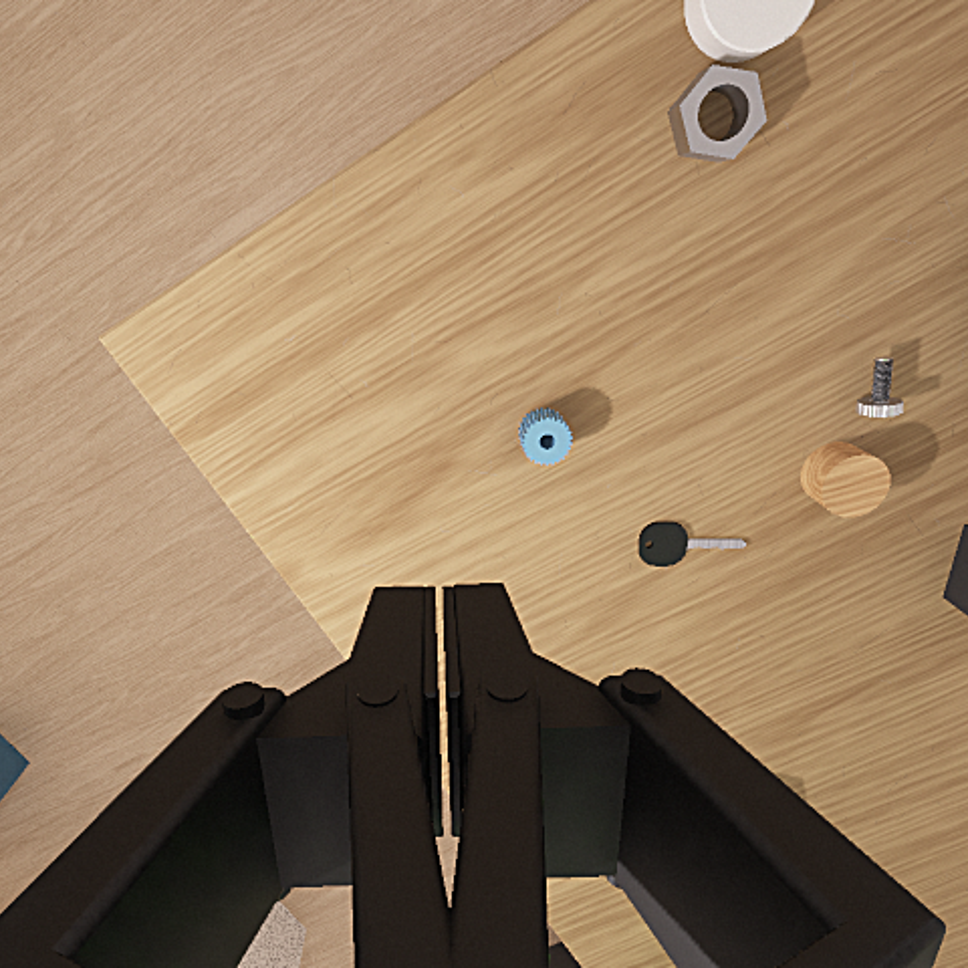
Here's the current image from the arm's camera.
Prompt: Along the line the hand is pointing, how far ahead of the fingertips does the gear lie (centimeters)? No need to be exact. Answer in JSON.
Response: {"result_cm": 23}

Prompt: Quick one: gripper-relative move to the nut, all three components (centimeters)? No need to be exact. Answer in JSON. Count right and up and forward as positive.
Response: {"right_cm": 13, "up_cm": 10, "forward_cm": 23}

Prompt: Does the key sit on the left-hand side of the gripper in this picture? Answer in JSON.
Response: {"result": false}

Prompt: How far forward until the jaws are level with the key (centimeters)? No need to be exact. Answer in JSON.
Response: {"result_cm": 24}

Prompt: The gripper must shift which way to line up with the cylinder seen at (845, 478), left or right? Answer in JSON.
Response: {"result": "right"}

